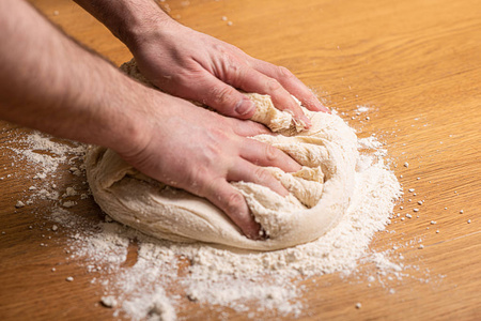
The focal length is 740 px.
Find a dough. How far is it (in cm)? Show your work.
Pixel: (265, 205)
Edges: (98, 203), (353, 173)
Apparent size = √((353 - 98)² + (203 - 173)²) = 257 px
Real size ≈ 23.0 cm
Depth = focal length · real size / apparent size = 740 · 23.0 / 257 = 66.2 cm
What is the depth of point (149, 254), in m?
0.657
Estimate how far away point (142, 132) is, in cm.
62.4
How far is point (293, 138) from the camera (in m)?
0.709
